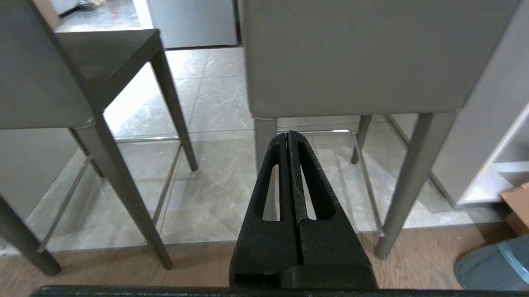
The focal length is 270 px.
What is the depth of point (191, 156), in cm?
104.5
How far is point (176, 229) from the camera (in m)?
0.900
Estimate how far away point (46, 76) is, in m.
0.402
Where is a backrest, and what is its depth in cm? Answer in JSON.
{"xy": [348, 57], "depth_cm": 39.1}
